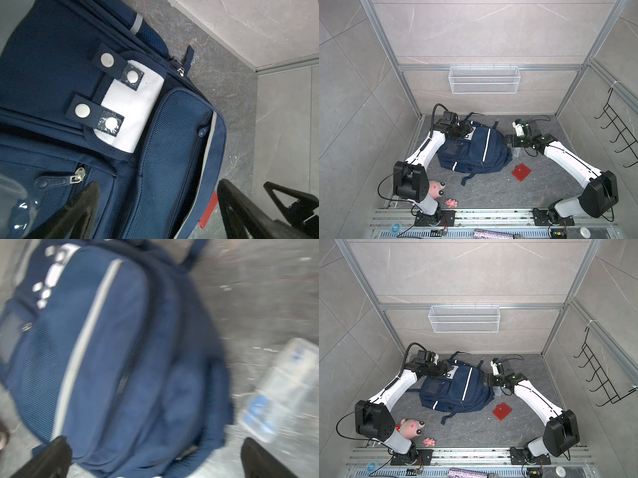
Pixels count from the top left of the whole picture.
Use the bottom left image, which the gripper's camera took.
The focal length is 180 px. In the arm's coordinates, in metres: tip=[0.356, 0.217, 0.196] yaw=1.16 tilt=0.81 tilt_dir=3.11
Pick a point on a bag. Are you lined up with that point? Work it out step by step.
Bag: at (110, 338)
Where the gripper would land if lowered straight down: (190, 418)
Offset right in the image ≈ -0.071 m
Offset up in the image ≈ 0.078 m
Image right, in the arm's axes = (cos(yaw), sin(yaw)) = (cos(1.16), sin(1.16)) = (0.399, 0.917)
Image up, in the arm's axes = (-sin(yaw), cos(yaw)) = (-0.917, 0.399)
Move = offset right · image right + offset up · image up = -0.071 · (0.399, 0.917) + 0.078 · (-0.917, 0.399) = (-0.100, -0.034) m
New position = tip + move = (0.356, 0.217) + (-0.100, -0.034) = (0.256, 0.183) m
Length of the move = √((-0.100)² + (-0.034)²) = 0.106 m
Lined up (within 0.02 m)? 0.106 ≥ 0.02, so no
